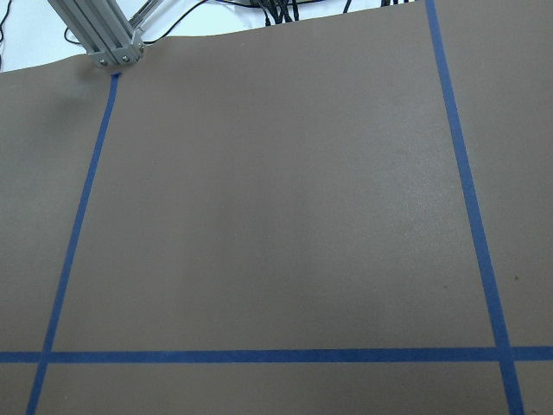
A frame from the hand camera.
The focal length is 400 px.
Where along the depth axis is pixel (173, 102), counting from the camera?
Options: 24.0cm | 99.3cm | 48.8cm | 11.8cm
48.8cm
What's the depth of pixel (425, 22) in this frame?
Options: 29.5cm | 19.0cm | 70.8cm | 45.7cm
45.7cm
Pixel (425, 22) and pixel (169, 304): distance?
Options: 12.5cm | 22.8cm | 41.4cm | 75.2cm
41.4cm
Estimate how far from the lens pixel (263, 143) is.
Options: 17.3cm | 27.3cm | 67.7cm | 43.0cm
43.0cm
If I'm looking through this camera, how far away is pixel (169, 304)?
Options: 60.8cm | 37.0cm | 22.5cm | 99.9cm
37.0cm
